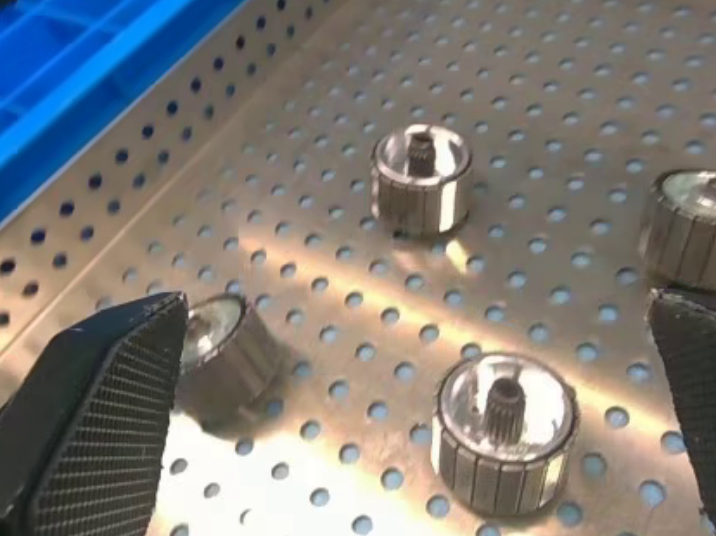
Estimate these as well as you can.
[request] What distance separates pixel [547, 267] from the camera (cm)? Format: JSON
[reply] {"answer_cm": 24.9}
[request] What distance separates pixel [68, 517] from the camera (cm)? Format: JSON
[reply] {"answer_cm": 6.2}
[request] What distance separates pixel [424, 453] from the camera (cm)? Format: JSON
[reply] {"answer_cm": 21.4}
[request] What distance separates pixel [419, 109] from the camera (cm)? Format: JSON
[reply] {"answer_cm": 32.2}
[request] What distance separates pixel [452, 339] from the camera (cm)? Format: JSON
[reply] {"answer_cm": 23.9}
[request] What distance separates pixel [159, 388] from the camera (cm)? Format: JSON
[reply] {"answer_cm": 8.8}
